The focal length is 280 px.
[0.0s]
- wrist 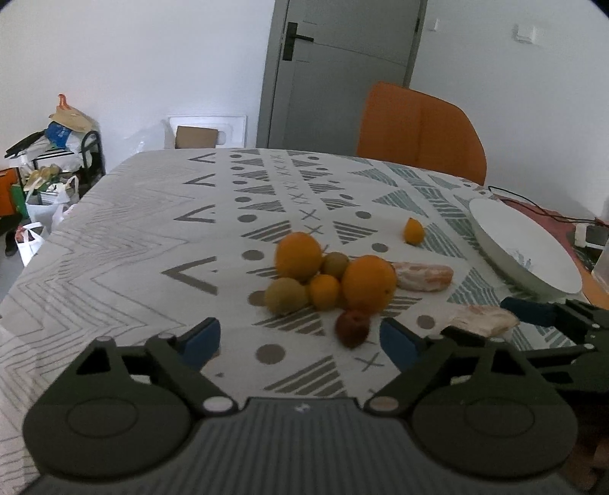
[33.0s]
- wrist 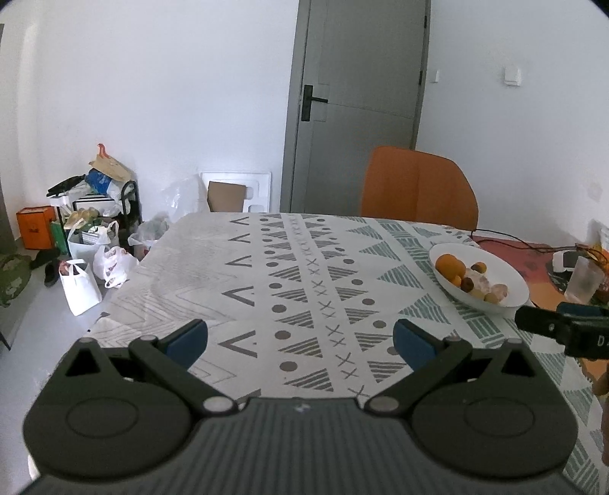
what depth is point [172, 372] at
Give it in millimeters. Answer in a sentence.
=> The estimated depth of point [172, 372] from the camera is 70 mm.
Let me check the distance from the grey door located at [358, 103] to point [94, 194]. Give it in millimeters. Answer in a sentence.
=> distance from the grey door located at [358, 103] to point [94, 194] is roughly 1829 mm
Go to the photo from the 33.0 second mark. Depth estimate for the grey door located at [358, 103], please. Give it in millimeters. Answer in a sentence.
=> Seen from the camera, the grey door located at [358, 103] lies at a depth of 1598 mm.
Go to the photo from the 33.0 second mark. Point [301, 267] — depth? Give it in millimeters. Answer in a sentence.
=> The camera sees point [301, 267] at a depth of 442 mm.
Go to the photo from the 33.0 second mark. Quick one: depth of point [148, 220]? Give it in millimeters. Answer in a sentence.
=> Point [148, 220] lies at roughly 1795 mm from the camera.
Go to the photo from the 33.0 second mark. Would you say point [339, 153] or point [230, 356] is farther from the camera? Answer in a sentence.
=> Between point [339, 153] and point [230, 356], the greater distance from the camera belongs to point [339, 153].
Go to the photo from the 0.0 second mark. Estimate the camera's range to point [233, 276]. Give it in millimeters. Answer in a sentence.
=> The distance from the camera to point [233, 276] is 216 mm.
